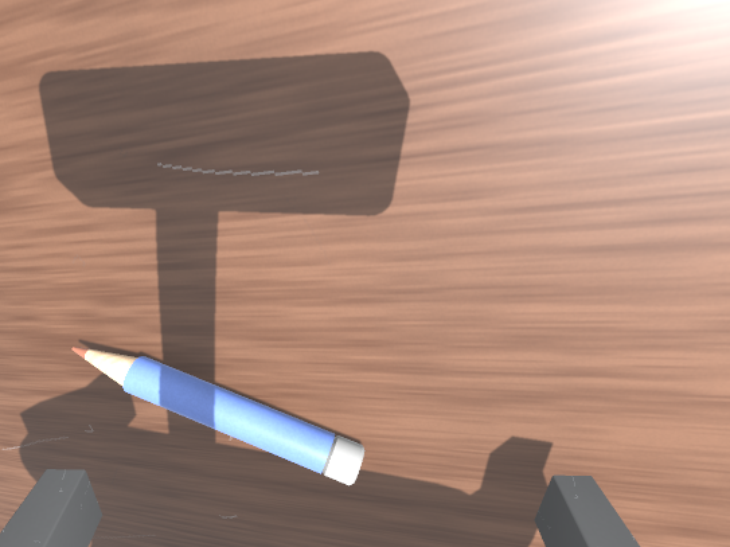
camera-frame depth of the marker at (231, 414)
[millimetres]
128

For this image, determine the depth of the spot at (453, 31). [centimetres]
8.4

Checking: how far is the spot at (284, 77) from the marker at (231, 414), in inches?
3.6

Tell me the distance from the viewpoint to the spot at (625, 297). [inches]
3.9

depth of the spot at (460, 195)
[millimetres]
97

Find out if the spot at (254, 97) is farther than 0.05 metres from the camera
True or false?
True

